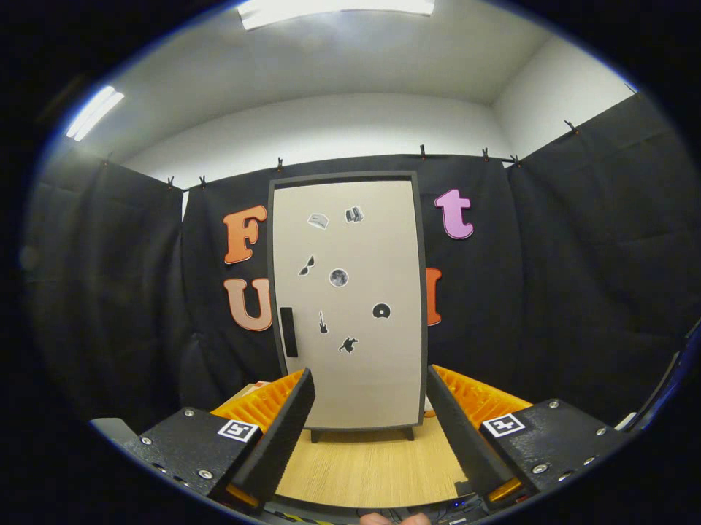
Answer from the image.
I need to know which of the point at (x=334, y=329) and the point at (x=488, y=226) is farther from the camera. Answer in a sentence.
Seen from the camera, of the point at (x=334, y=329) and the point at (x=488, y=226) the further one is the point at (x=488, y=226).

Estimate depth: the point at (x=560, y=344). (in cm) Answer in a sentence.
The point at (x=560, y=344) is at a depth of 71 cm.

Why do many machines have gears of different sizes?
Gears of different sizes let a machine trade speed for turning force, or the other way round.

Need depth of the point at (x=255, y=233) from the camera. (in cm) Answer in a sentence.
Relative to the camera, the point at (x=255, y=233) sits at a depth of 116 cm.

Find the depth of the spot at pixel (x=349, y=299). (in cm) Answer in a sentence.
From the viewpoint of this photo, the spot at pixel (x=349, y=299) is 53 cm away.

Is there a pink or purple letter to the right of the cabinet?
Yes, a letter t.

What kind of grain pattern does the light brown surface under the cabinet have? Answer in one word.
Wood

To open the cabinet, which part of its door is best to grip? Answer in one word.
Handle

